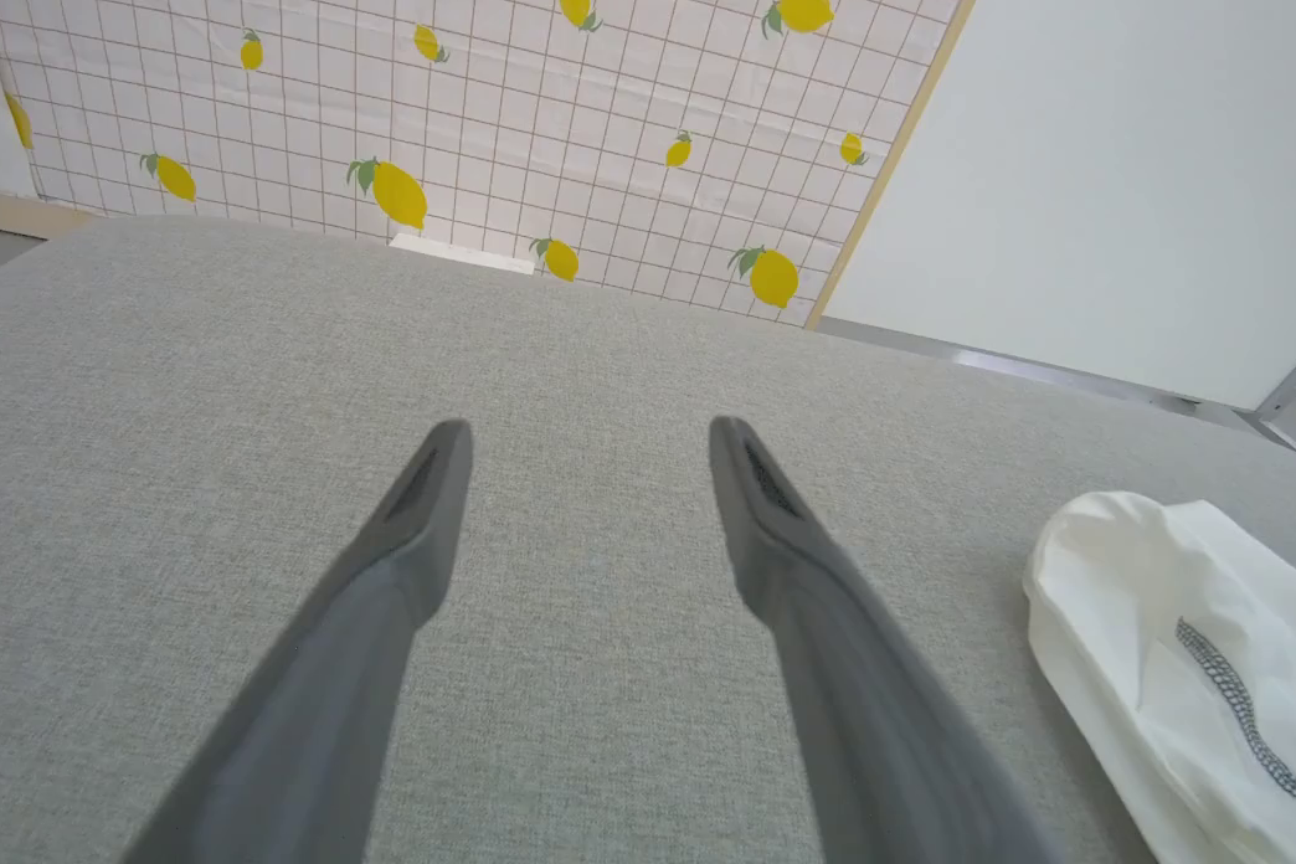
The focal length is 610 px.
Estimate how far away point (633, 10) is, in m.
0.76
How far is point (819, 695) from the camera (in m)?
0.07
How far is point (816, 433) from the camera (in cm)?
34.0
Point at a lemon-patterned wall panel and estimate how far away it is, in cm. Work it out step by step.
Pixel: (519, 119)
Edge pixels: (35, 147), (891, 147)
Size in the image = 891 - 35 = 856 px
Real size ~ 126.7 cm
Depth = focal length * real size / size in the image = 610 * 126.7 / 856 = 90.3 cm
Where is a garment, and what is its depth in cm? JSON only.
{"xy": [1203, 641], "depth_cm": 20.7}
